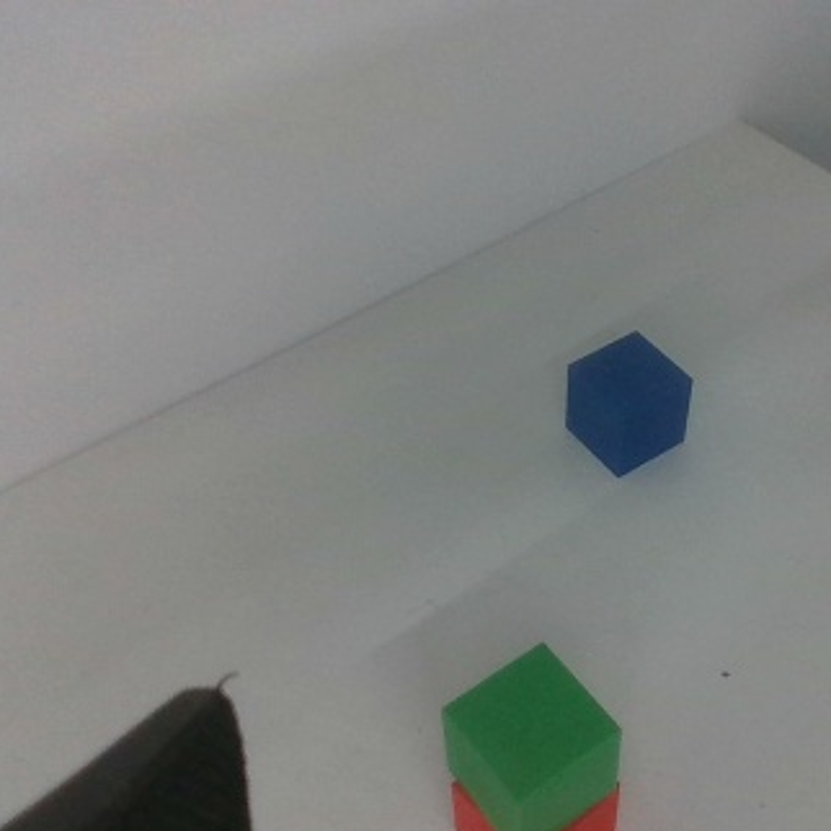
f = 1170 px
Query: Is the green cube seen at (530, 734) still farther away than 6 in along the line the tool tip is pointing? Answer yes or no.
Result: yes
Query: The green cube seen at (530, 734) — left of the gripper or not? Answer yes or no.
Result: yes
